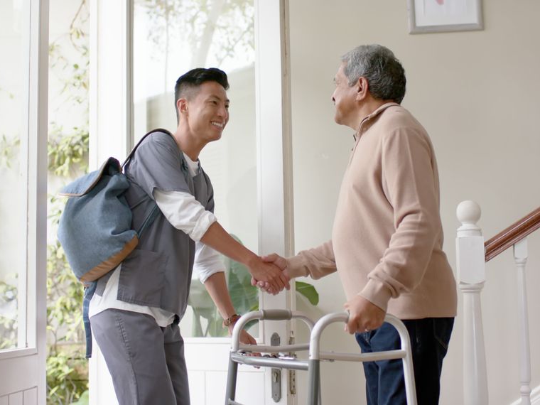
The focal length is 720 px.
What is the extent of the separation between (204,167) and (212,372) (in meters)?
0.73

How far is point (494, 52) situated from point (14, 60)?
7.40 feet

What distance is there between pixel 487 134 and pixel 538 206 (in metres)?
0.40

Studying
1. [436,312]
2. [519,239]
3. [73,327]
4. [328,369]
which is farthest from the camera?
[73,327]

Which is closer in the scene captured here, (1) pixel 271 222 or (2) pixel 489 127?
(1) pixel 271 222

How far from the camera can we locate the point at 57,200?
429cm

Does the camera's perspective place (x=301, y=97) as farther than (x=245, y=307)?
Yes

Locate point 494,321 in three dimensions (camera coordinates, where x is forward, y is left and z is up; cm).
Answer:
(331, -103, -54)

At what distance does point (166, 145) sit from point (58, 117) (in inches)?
105

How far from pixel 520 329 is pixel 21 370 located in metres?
1.74

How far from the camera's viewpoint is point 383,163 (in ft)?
5.51

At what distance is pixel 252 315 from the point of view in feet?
5.62

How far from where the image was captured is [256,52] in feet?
8.25

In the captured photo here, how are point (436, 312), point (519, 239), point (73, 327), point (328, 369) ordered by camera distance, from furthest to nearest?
point (73, 327) > point (328, 369) > point (519, 239) > point (436, 312)

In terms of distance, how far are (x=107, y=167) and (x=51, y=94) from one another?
107 inches

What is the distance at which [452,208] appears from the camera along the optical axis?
3341 mm

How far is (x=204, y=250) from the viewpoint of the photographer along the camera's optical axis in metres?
2.27

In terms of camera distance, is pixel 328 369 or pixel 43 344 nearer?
pixel 43 344

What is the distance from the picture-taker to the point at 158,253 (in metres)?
1.89

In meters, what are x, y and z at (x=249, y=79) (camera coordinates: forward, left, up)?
(2.54, 0.07, 0.44)

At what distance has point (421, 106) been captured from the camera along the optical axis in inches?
133

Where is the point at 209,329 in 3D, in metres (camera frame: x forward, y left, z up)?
(2.53, 0.21, -0.45)

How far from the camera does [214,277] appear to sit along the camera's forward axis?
7.43 feet
